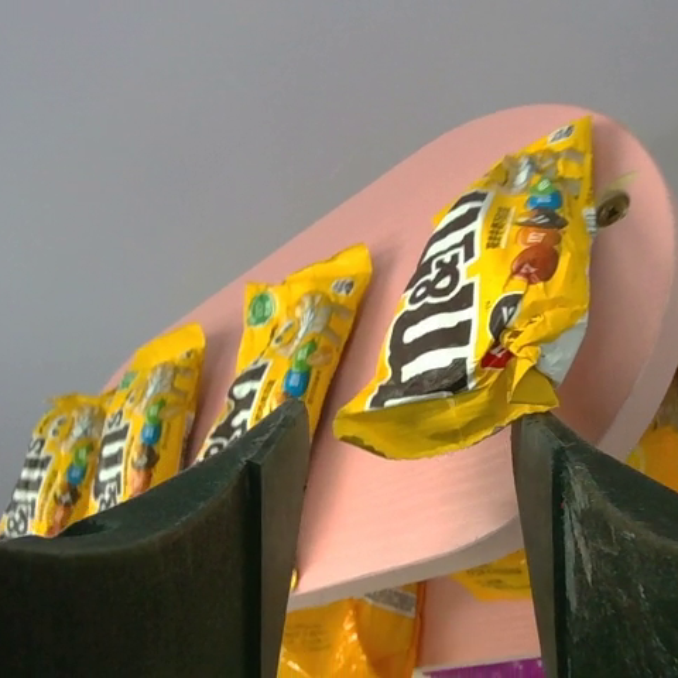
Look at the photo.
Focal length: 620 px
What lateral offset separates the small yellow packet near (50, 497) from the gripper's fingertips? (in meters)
0.184 m left.

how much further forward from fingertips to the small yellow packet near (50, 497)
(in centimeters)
5.2 cm.

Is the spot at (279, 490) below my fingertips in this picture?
Yes.

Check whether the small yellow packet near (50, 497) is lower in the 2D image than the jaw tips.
Yes.

